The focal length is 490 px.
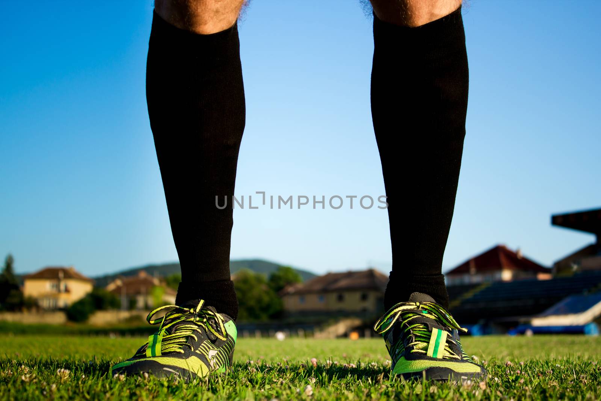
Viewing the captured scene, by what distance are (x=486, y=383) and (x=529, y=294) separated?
957 inches

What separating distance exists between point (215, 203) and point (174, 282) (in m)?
82.2

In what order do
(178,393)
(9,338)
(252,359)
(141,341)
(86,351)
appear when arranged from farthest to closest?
(9,338) → (141,341) → (86,351) → (252,359) → (178,393)

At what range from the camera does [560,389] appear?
1023 millimetres

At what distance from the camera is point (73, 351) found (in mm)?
3406

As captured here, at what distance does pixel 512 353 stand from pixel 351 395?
2774mm

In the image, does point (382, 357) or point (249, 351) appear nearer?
point (382, 357)

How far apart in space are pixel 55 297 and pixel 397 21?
7512 cm

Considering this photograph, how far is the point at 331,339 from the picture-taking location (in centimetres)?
880

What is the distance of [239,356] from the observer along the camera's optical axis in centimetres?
295

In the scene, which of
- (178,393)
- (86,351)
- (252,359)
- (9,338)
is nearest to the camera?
(178,393)

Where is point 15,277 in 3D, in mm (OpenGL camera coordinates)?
(-37946, -10319, -65000)

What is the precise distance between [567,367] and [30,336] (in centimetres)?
1085

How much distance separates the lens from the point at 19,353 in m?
3.23

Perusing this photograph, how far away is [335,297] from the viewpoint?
54.7 m

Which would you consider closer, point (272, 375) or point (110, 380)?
point (110, 380)

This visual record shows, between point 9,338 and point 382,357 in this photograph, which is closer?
point 382,357

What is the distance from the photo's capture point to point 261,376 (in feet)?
3.79

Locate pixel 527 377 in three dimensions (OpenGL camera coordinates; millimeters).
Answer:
(566, -442, -1217)

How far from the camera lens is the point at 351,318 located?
22.9 m

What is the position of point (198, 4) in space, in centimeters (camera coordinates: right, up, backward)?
(-26, 49, -122)

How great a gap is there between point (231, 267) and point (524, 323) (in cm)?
1454

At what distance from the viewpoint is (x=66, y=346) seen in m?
4.39
